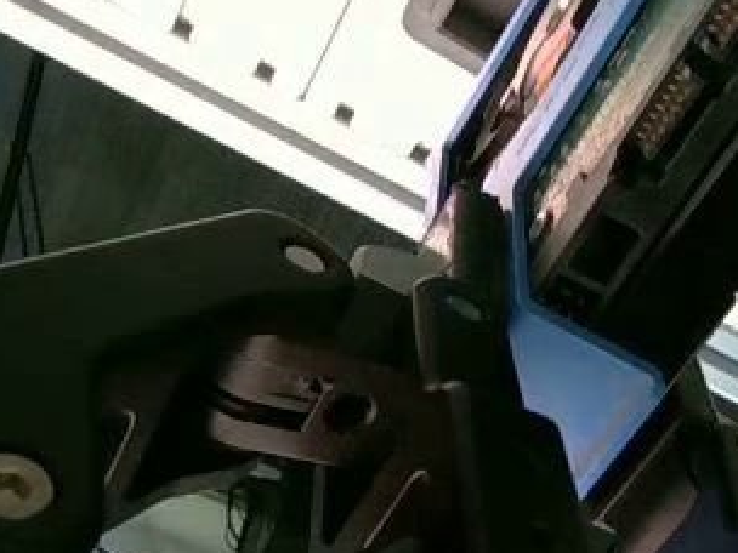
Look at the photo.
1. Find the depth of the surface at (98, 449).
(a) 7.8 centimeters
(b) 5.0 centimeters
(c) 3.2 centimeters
a
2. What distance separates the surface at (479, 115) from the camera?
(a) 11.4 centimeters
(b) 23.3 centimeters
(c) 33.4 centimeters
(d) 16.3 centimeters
b
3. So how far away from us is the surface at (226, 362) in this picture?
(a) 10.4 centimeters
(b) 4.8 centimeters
a
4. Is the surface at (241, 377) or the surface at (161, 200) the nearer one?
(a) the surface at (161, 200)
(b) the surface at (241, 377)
b
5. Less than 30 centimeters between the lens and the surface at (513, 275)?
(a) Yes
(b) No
a
